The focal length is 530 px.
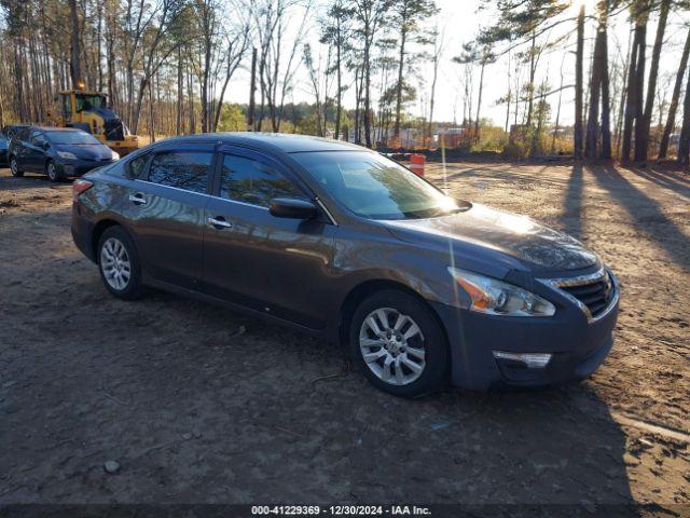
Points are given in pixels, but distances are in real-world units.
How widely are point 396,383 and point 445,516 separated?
108cm

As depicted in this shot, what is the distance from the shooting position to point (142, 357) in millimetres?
3965

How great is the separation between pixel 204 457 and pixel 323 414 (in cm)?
77

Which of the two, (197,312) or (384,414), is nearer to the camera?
(384,414)

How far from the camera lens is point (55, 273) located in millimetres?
6082

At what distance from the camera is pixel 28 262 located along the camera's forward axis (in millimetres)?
6496

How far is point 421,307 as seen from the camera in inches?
128

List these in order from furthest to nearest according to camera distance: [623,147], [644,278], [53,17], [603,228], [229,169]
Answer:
1. [53,17]
2. [623,147]
3. [603,228]
4. [644,278]
5. [229,169]

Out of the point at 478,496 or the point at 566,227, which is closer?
the point at 478,496

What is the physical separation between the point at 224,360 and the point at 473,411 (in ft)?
5.99

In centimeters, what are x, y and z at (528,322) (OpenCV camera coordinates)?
(104, 36, 300)

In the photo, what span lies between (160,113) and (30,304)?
77054 millimetres

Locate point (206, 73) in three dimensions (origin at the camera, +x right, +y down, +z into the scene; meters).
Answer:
(-9.59, -12.80, 36.72)

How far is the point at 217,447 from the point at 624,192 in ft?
48.7

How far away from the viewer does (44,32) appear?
4156cm

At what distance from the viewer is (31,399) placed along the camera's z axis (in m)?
3.30

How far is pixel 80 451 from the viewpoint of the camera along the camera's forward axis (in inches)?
111

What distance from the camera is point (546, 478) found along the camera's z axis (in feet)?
8.86

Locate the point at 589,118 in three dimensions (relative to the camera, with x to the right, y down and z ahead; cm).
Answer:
(1148, -662, 2494)

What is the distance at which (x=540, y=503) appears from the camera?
2.52m

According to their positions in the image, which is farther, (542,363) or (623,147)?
(623,147)

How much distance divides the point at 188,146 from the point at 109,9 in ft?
145

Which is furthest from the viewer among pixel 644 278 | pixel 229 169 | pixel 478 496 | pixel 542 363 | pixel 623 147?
pixel 623 147
